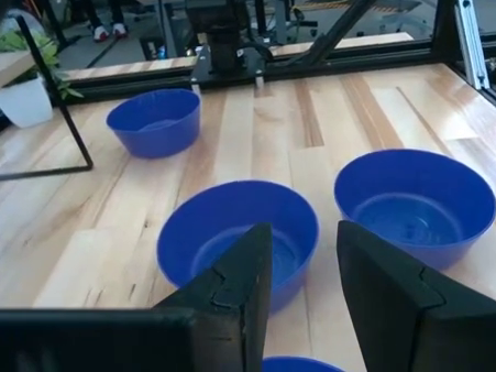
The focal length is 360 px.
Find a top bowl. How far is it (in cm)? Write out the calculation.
Pixel: (166, 134)
Edge pixels: (110, 128), (199, 120)
Span in pixels = sqrt((199 - 110)**2 + (128 - 120)**2) = 89 px
True span ~ 11.5 cm
Depth = focal length * true span / span in pixels = 360 * 11.5 / 89 = 46.5 cm
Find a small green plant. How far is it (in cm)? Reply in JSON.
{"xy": [7, 42], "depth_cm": 51.0}
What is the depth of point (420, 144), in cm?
42.6
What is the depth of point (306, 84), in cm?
60.6
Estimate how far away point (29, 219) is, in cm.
38.8
